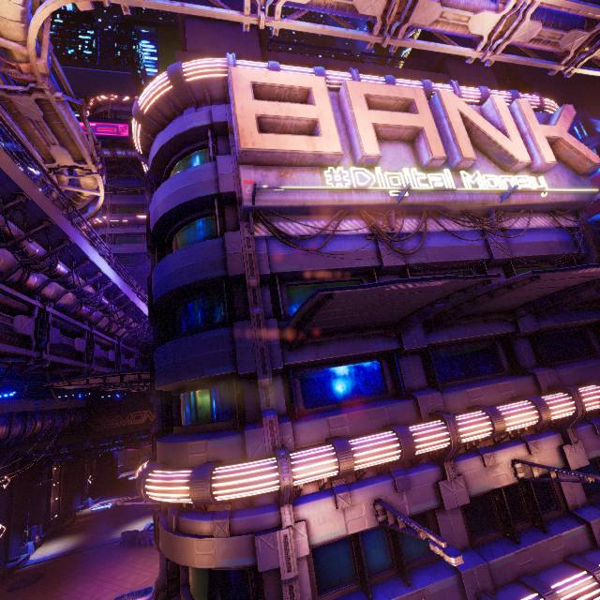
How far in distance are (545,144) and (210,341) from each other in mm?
15329

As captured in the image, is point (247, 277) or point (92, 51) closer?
point (247, 277)

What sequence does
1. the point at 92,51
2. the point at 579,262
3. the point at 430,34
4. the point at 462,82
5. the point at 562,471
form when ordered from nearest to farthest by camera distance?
the point at 562,471, the point at 579,262, the point at 462,82, the point at 430,34, the point at 92,51

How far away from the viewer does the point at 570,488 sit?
409 inches

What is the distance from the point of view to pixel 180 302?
34.4 ft

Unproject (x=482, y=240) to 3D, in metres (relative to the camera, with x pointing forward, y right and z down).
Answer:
(12.38, 7.53, -2.46)

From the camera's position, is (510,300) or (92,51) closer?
(510,300)

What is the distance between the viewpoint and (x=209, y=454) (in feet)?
26.9

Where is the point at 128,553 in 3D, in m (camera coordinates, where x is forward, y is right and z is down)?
(24.89, -14.20, 21.04)

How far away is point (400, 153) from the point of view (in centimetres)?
1131

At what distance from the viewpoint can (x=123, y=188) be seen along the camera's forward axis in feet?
141

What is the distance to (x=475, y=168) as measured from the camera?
39.4 ft

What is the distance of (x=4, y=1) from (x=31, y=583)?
115 feet

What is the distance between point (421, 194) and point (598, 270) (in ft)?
18.3

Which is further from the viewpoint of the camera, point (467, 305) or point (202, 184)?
point (202, 184)

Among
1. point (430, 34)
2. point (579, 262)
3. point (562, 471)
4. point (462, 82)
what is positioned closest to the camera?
point (562, 471)

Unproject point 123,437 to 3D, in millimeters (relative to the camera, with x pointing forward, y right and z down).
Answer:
(32250, -18997, 14764)

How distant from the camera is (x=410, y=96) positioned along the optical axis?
11.4 metres

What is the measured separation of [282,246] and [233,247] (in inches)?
65.6

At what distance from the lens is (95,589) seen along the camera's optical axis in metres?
20.5

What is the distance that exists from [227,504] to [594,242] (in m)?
18.1

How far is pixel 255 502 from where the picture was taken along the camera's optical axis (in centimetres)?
802

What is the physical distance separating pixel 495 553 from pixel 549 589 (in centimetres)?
127
